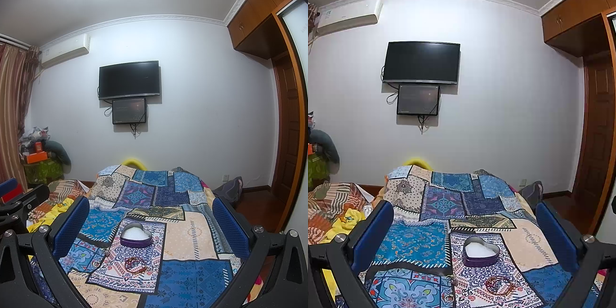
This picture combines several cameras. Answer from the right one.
Question: More than 1 m between the camera and the purple heart-shaped box @ (481, 253)?
Answer: No.

Question: More than 0.3 m between the camera and the patchwork bedspread @ (414, 241)?
Answer: Yes.

Question: More than 2.9 m between the camera and the TV @ (421, 61)?
Answer: No.

Question: More than 0.7 m between the camera and point (406, 96)?
Answer: Yes.

